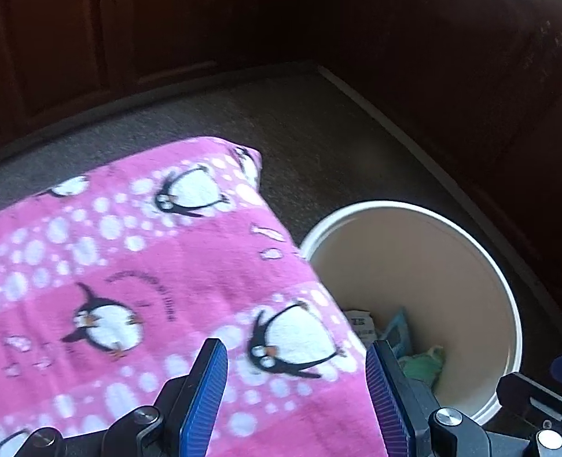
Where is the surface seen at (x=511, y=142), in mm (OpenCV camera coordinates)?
(633, -257, 825)

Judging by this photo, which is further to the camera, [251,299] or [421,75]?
[421,75]

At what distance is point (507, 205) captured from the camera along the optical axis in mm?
906

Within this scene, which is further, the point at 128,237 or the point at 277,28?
the point at 277,28

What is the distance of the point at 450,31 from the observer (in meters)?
0.848

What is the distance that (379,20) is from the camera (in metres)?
1.050

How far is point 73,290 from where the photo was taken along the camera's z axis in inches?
8.05

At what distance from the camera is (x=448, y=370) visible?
0.423 meters

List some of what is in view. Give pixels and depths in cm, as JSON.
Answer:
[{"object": "pink penguin cloth", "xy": [81, 292], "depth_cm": 20.5}]

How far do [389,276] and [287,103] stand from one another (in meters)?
0.989

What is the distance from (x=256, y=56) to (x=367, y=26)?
0.437m

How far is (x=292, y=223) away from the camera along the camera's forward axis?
0.960 meters

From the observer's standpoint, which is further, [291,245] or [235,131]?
[235,131]

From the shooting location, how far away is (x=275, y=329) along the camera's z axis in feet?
0.677

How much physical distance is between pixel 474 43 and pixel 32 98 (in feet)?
4.318

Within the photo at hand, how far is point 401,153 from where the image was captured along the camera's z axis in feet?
3.944

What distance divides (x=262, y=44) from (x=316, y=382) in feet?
4.351

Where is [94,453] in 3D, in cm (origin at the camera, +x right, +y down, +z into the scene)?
(-4.4, 5.0, 6.2)
